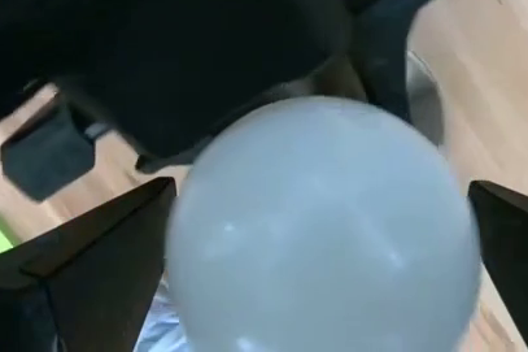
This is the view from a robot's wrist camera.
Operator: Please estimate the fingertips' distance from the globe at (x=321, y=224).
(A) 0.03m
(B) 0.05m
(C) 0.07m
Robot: A
